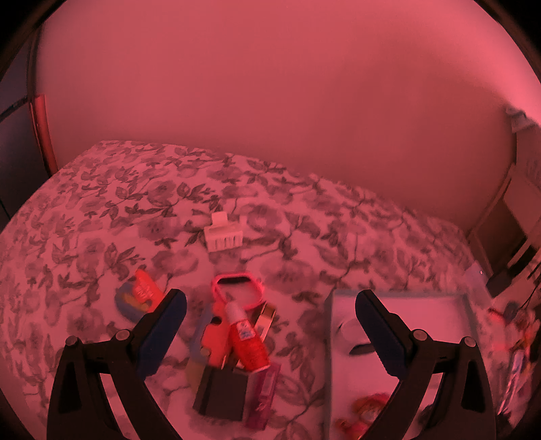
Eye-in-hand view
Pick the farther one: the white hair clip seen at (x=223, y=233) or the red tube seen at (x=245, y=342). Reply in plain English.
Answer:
That would be the white hair clip.
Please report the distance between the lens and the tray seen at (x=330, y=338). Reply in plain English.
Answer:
About 19.3 cm.
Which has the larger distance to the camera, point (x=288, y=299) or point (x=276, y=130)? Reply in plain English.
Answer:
Point (x=276, y=130) is more distant.
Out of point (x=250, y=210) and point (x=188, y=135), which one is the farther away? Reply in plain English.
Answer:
Point (x=188, y=135) is more distant.
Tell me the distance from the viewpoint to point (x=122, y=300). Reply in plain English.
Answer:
Roughly 19.4 cm.
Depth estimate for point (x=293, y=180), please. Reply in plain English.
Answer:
Approximately 43.3 cm.
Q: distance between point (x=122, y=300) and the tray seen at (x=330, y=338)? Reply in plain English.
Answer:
Estimated: 24.4 cm.
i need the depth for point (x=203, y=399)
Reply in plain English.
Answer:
Somewhere near 12.8 cm.
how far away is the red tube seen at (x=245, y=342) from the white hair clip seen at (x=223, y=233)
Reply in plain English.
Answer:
Around 14.7 cm, point to point.
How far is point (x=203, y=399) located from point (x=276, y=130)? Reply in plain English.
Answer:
roughly 51.1 cm
